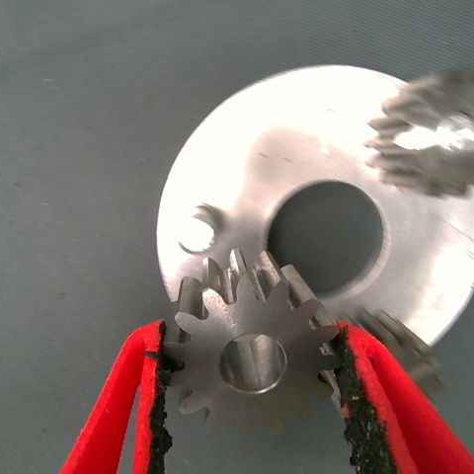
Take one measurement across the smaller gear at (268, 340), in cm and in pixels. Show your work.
Physical size ≈ 3.7 cm
Edges: (165, 340), (330, 340)
Size in the image = 330 - 165 = 165 px
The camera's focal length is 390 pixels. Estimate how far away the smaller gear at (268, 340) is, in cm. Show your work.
Distance = focal length × physical size / size in the image = 390 × 3.7 / 165 = 8.7 cm
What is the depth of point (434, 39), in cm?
15.6
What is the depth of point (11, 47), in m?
0.152
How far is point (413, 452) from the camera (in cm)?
6.4
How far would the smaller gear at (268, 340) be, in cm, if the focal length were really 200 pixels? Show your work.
Distance = focal length × physical size / size in the image = 200 × 3.7 / 165 = 4.5 cm
